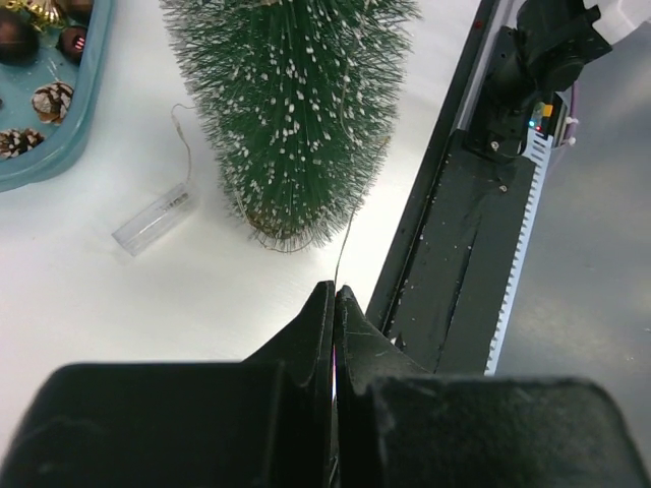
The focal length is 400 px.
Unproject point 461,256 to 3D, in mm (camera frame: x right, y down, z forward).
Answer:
(147, 14, 447)

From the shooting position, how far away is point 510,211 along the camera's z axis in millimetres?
472

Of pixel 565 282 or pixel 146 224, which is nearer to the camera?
pixel 146 224

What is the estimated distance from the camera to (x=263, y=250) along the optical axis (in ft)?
1.315

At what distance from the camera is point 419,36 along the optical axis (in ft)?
1.657

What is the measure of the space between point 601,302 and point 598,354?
0.207 feet

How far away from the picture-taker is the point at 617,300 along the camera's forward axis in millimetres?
487

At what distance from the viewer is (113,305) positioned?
358mm

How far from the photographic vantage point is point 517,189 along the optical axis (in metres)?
0.481

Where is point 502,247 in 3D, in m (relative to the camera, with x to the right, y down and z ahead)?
(0.200, 0.003, 0.459)

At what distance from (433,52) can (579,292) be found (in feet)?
1.144

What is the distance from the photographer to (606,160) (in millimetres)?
533

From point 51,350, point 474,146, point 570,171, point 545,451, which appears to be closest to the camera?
point 545,451

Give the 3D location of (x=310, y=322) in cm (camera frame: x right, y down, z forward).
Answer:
(-0.5, 2.0, 10.3)

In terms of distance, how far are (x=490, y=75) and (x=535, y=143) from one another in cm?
10.5

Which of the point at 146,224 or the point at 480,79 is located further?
the point at 480,79

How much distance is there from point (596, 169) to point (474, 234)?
0.221 meters

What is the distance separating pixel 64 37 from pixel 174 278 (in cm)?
24.9

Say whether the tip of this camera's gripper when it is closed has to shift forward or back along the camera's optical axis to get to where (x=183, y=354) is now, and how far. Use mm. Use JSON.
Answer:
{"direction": "forward", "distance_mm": 214}

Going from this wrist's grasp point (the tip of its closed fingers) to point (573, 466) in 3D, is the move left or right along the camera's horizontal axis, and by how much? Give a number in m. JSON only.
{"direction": "right", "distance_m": 0.017}

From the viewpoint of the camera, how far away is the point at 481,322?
1.419 feet

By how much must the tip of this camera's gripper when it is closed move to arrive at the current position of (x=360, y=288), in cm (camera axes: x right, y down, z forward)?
(3.0, 2.6, 26.7)

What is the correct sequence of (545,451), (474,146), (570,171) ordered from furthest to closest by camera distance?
(570,171), (474,146), (545,451)

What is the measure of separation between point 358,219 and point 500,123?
0.729 ft

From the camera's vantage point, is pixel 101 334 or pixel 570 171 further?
pixel 570 171

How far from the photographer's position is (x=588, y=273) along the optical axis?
48.6cm

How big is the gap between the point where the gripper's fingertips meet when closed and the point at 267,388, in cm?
11.6
